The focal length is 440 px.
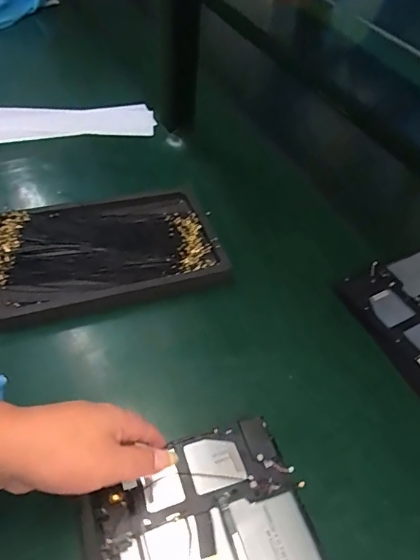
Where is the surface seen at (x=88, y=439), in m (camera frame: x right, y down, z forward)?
(-0.079, 0.104, 0.286)

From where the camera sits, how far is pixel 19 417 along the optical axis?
0.900 feet

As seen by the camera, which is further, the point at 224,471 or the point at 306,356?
the point at 306,356

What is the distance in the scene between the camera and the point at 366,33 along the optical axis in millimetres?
1354

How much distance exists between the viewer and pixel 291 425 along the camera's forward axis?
0.380 meters

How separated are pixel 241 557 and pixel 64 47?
121.5 cm

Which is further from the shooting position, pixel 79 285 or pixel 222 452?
pixel 79 285

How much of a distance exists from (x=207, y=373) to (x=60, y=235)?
0.753 feet

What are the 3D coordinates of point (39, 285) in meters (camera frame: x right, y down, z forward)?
(-0.177, 0.006, 0.458)

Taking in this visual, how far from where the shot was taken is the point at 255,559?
30.4 cm

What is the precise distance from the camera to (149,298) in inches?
18.21

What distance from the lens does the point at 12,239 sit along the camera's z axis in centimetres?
47.9

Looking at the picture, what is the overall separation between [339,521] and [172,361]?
0.197 m

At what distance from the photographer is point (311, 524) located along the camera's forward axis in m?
0.325

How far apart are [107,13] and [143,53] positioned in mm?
321

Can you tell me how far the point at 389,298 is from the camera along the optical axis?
48.2cm

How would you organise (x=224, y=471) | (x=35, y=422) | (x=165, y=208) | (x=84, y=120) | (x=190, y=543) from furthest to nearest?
(x=84, y=120)
(x=165, y=208)
(x=224, y=471)
(x=190, y=543)
(x=35, y=422)

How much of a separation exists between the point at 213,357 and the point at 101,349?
109 mm

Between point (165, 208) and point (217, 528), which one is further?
point (165, 208)

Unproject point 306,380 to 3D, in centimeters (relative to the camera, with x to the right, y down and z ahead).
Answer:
(9.3, 9.7, 42.3)

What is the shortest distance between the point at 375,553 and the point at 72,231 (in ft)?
1.391

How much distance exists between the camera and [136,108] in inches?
28.43

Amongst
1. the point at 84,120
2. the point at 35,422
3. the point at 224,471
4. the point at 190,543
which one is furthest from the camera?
the point at 84,120
